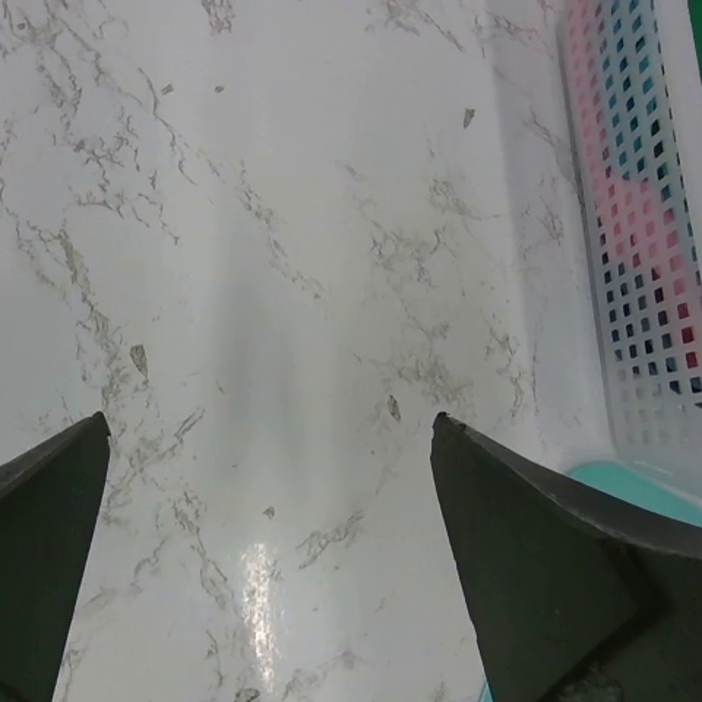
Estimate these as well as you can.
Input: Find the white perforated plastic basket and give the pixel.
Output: (644, 293)
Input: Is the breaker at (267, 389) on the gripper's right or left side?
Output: I can't find the breaker in this picture.
